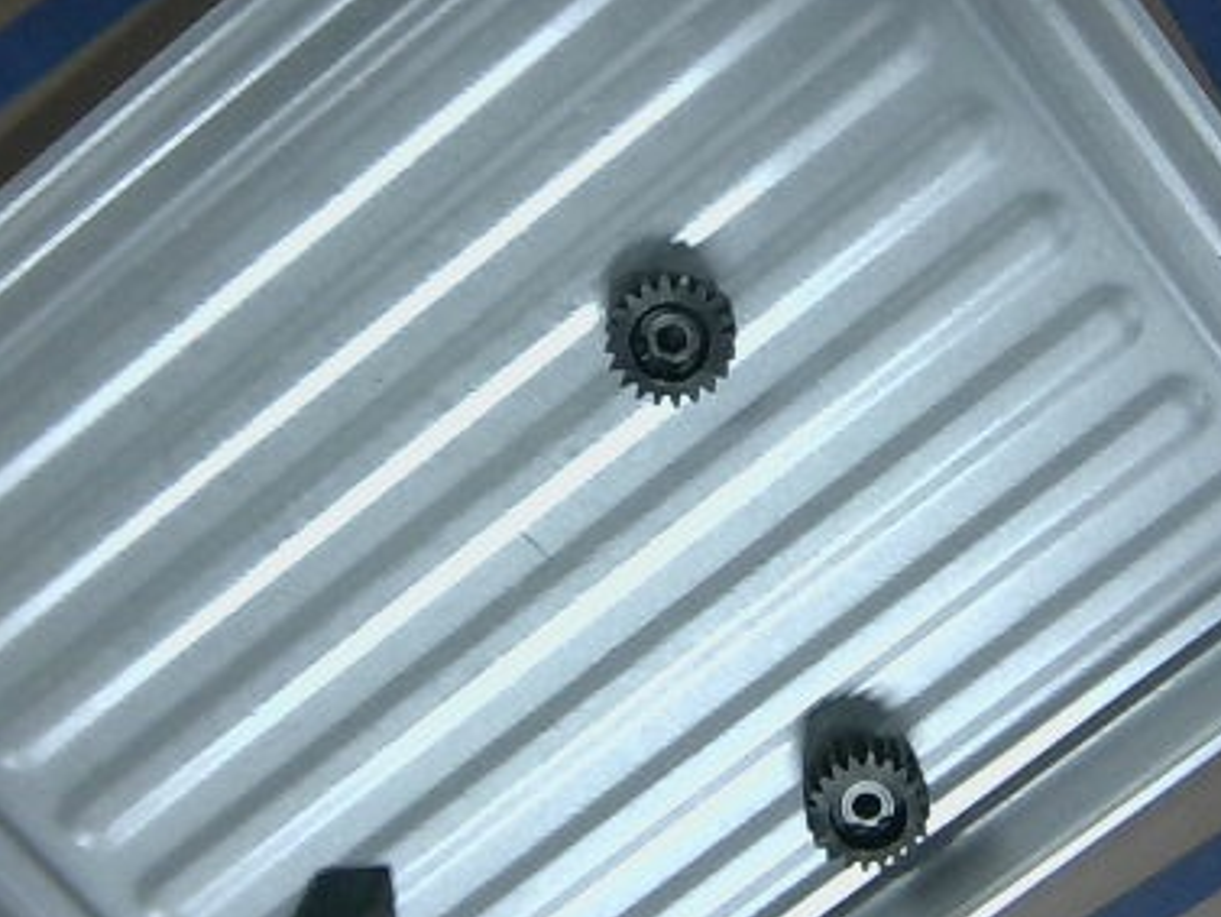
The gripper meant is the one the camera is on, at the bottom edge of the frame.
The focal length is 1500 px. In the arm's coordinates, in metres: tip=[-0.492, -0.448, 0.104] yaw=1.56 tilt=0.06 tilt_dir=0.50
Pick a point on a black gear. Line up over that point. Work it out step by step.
Black gear: at (672, 322)
Going straight down, the gripper lands at: (780, 606)
Gap right in the image ~ -0.017 m
Gap up in the image ~ 0.052 m
Image right, in the arm's axes = (cos(yaw), sin(yaw)) = (cos(1.56), sin(1.56)) = (0.011, 1.000)
Image up, in the arm's axes = (-sin(yaw), cos(yaw)) = (-1.000, 0.011)
Move = gap right * image right + gap up * image up = -0.017 * (0.011, 1.000) + 0.052 * (-1.000, 0.011) = (-0.052, -0.016) m
Target = tip + move = (-0.492, -0.448) + (-0.052, -0.016) = (-0.544, -0.464) m
Length of the move = sqrt((-0.052)**2 + (-0.016)**2) = 0.054 m
Lined up already (within 0.02 m)? 0.054 >= 0.02, so no
